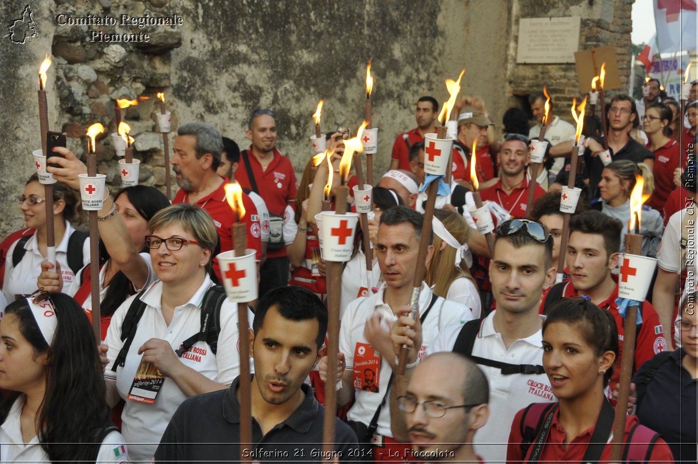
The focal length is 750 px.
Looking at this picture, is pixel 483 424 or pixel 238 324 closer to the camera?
pixel 238 324

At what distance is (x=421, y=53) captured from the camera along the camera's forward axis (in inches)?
476

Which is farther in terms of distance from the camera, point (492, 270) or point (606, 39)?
point (606, 39)

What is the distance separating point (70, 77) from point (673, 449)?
5.54 meters

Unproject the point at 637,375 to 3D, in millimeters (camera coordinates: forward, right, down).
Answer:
(3164, 1224, 607)

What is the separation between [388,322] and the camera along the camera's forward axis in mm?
3473

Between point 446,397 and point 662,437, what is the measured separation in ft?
3.71

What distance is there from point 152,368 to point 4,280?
6.94ft

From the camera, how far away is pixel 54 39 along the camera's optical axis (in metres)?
6.36

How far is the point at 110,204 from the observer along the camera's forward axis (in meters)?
3.66

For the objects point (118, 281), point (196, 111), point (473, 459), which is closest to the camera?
point (473, 459)

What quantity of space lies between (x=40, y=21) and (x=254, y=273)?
5043 millimetres

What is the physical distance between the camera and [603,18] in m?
13.1

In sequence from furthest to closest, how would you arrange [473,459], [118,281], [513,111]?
[513,111] > [118,281] > [473,459]

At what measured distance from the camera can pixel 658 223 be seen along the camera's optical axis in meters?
6.42

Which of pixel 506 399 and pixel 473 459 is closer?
pixel 473 459

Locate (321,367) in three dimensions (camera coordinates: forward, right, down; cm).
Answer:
(327, -12, 59)

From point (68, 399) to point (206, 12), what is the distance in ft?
19.3

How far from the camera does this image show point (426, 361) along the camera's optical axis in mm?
2506

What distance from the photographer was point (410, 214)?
12.4 ft

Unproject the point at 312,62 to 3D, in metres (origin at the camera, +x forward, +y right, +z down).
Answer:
(9.67, -0.48, -2.19)

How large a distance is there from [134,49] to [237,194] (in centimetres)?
561

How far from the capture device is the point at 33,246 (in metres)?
4.77
